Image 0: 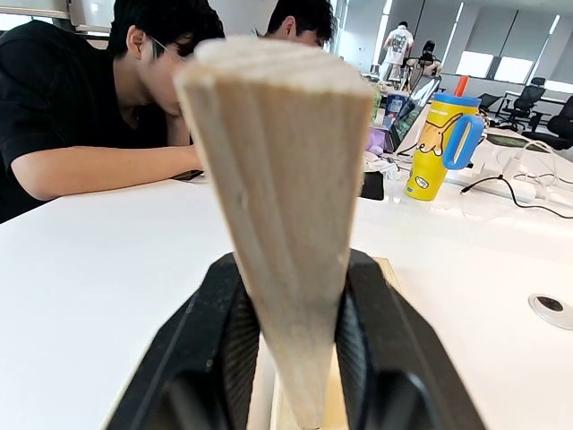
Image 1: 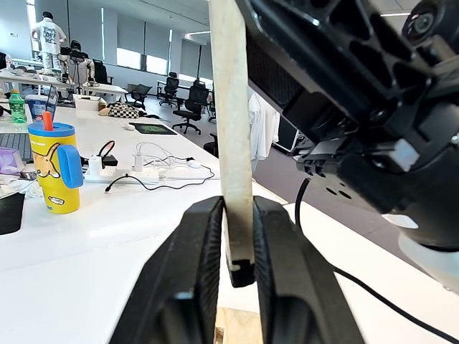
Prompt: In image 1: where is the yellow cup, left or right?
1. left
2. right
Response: 1. left

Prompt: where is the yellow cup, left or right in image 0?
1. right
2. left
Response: 1. right

